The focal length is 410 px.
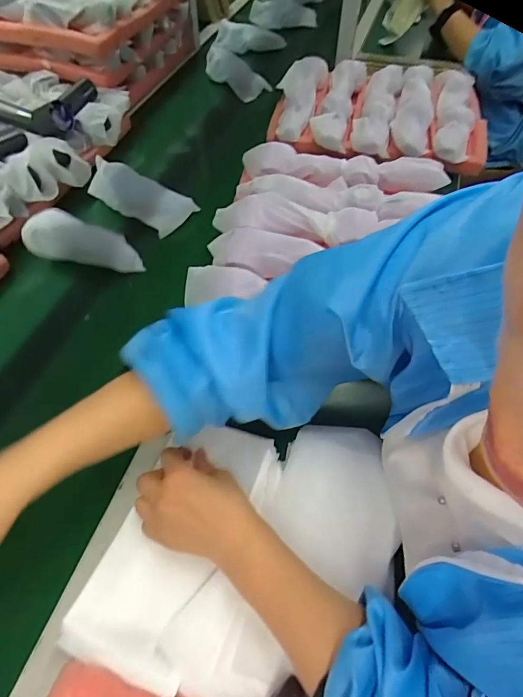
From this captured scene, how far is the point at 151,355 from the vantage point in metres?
0.341

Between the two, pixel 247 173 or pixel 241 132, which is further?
pixel 241 132

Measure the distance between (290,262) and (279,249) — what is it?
0.077 ft

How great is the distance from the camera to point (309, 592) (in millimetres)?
340

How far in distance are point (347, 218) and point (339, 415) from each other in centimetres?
29.5

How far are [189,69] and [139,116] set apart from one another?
463mm

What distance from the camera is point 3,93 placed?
0.841m

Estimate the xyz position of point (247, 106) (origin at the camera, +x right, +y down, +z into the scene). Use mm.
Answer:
(-38, -629, 1068)

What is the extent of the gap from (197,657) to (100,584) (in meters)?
0.110

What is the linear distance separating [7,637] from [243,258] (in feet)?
2.114

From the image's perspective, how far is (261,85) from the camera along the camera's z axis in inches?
41.28

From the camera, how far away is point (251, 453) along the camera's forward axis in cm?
45.4

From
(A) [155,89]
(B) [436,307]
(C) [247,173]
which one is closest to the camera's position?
(B) [436,307]

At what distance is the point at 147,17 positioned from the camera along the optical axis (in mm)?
1047

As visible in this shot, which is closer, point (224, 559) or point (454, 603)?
point (454, 603)

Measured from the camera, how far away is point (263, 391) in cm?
36.8

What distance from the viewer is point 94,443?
1.090 ft

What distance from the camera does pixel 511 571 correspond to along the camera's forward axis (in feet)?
0.675

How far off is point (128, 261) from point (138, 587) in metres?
0.461

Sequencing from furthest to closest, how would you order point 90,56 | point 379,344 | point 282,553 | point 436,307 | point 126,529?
1. point 90,56
2. point 126,529
3. point 282,553
4. point 379,344
5. point 436,307

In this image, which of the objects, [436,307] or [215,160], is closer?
[436,307]

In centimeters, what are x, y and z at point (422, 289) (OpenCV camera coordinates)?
(9.9, -3.7, 25.5)

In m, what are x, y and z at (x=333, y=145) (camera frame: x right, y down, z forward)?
(0.148, -0.414, 0.839)
